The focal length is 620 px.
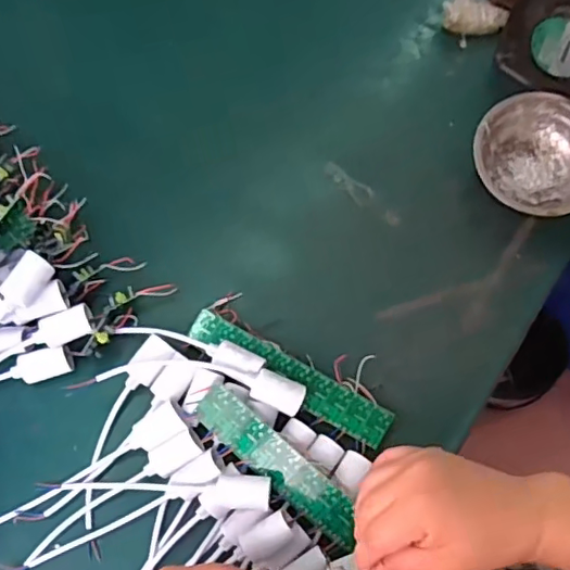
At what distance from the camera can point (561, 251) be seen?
0.634 metres

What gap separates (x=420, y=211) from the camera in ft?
2.128

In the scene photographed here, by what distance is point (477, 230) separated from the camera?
63.4cm

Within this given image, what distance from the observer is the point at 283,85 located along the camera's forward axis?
0.801 m

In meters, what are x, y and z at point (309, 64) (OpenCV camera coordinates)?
(0.030, -0.257, 0.809)

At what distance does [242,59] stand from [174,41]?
85 mm

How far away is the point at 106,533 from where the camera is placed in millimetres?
516

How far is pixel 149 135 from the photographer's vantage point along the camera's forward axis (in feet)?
2.453

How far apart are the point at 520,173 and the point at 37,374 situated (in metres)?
0.515

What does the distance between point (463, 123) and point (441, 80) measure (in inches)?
2.58

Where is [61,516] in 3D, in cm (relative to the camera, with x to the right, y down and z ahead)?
(-19.9, 20.6, 52.0)

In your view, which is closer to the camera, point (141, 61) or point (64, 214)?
point (64, 214)

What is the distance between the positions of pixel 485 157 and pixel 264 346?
295 mm

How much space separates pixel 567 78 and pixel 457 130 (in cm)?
11.4

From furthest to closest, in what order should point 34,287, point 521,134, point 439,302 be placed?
point 521,134 > point 439,302 > point 34,287

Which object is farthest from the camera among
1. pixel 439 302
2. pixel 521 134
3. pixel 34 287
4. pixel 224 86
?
pixel 224 86

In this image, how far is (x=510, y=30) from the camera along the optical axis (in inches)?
27.07

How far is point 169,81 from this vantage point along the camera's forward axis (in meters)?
0.797

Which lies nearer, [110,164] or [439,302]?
[439,302]

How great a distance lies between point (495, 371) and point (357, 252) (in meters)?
0.179

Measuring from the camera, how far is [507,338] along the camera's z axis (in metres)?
0.595

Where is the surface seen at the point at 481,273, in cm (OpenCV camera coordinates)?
(19.2, -0.7, 61.9)

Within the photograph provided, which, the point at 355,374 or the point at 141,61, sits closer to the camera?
the point at 355,374
